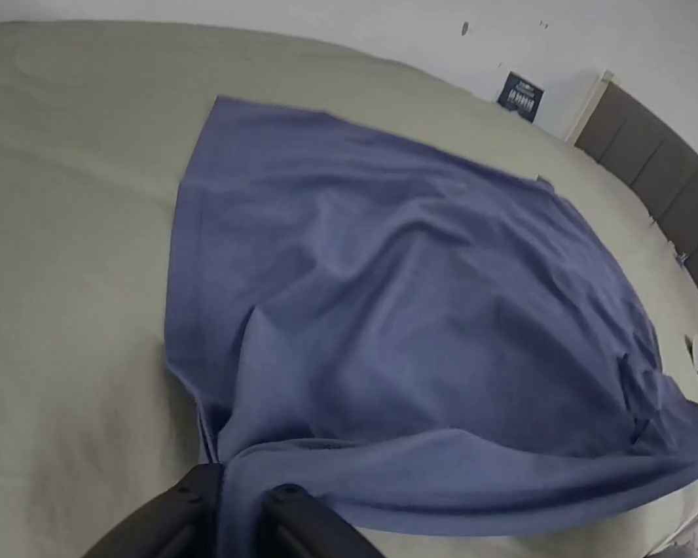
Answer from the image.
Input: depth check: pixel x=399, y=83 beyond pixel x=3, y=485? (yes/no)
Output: yes
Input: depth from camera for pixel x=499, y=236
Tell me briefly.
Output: It's 373 mm away.
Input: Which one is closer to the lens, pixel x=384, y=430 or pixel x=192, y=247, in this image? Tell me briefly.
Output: Should be pixel x=384, y=430.
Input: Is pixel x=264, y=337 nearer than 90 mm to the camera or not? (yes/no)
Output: no
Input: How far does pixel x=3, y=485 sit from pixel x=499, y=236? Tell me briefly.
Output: Roughly 438 mm.
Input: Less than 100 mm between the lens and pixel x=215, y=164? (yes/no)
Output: no
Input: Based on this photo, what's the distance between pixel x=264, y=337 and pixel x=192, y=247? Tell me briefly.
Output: ~86 mm
